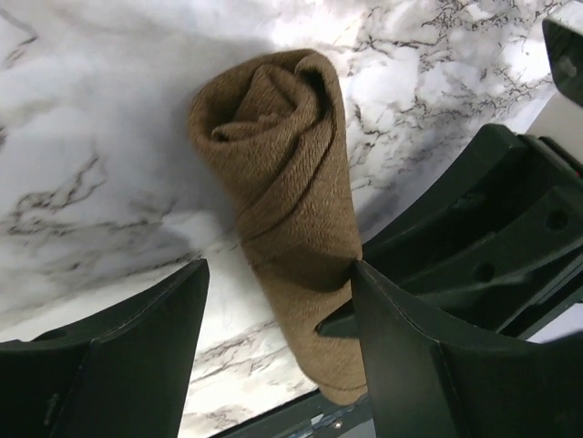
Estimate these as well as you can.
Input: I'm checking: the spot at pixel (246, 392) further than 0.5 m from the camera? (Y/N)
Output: N
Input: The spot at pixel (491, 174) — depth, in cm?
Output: 15.9 cm
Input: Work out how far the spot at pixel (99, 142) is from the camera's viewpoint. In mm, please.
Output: 111 mm
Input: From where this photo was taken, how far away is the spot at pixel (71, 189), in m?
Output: 0.113 m
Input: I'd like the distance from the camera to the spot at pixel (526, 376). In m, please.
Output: 0.043 m
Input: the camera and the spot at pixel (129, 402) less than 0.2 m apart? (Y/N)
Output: Y
